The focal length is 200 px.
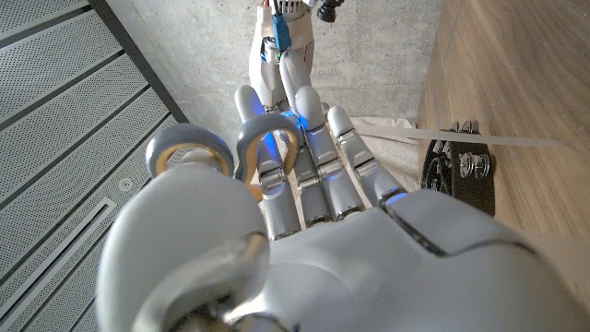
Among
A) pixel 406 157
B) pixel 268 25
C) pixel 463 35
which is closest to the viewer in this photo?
pixel 268 25

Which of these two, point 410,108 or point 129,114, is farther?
point 129,114

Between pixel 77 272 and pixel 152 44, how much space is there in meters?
1.20

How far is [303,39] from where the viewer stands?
0.26 meters

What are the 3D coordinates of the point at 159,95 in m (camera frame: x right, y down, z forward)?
(-0.889, -0.472, 1.389)

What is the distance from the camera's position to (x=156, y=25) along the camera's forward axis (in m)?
1.08

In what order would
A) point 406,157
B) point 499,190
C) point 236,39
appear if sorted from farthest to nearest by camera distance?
point 236,39 > point 406,157 > point 499,190

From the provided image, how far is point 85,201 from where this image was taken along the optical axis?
1.09 meters

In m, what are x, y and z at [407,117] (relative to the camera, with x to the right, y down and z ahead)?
(0.578, -0.245, 1.018)

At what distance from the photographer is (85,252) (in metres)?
1.10

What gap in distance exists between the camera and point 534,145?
21.6 cm

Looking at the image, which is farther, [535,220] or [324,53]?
[324,53]

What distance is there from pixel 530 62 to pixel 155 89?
166.7cm

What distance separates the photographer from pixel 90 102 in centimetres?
108.0

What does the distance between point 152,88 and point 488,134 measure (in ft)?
5.42

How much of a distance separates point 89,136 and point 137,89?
36.7 centimetres

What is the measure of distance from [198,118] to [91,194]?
2.457 ft

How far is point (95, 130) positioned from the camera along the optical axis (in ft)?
3.62

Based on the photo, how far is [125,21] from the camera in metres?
1.12

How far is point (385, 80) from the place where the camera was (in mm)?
922

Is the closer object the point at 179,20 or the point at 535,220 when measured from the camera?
the point at 535,220

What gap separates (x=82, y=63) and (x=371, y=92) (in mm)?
1452

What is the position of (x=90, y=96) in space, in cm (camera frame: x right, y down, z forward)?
(-104.8, -36.2, 107.8)
